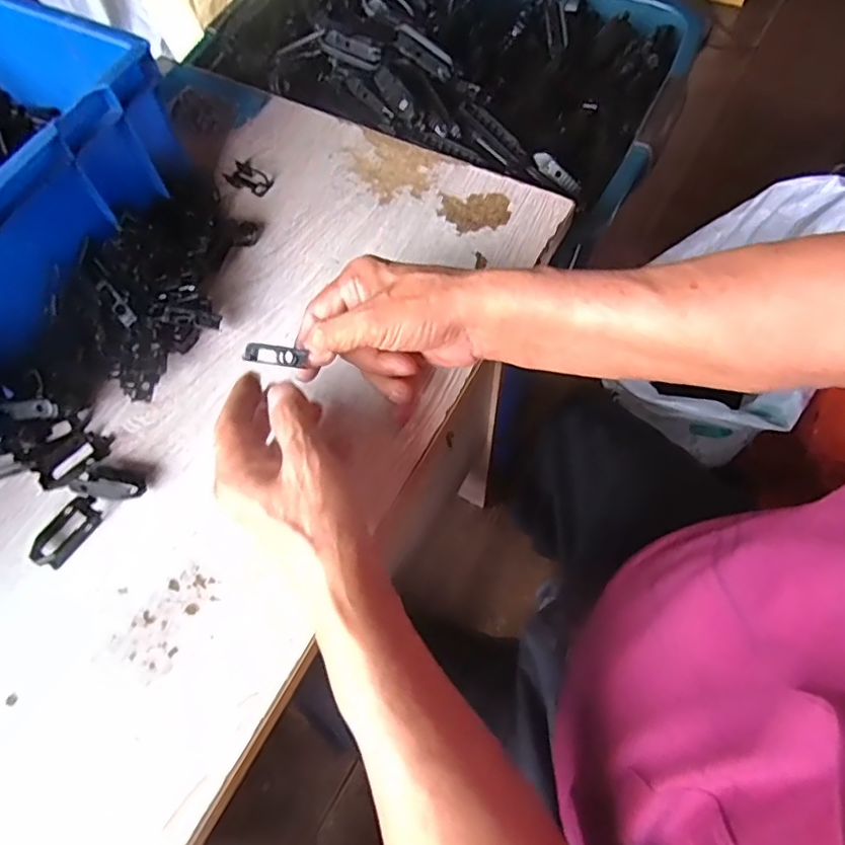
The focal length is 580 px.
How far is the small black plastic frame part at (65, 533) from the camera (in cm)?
38.1
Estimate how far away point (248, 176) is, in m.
0.505
